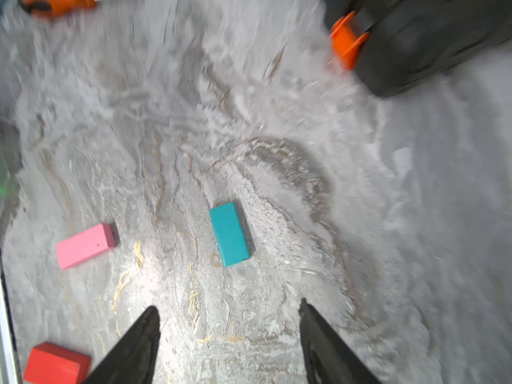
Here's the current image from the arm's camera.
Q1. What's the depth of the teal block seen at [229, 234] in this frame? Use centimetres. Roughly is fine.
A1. 24 centimetres

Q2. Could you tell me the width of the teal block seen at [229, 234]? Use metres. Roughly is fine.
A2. 0.03 metres

